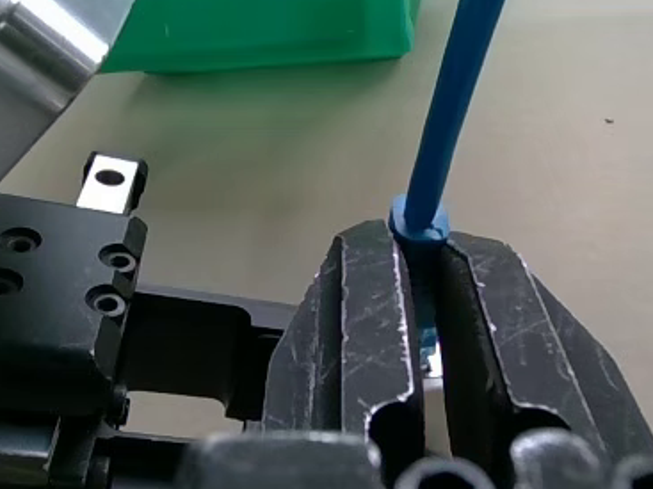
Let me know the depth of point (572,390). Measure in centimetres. 6.7cm or so.
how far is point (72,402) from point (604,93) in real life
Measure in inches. approx 5.8in
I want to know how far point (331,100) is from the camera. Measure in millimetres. It's 219mm away.
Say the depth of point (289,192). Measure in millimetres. That's 200mm.
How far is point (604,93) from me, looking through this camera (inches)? 7.1in.
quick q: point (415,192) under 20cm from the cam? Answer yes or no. yes
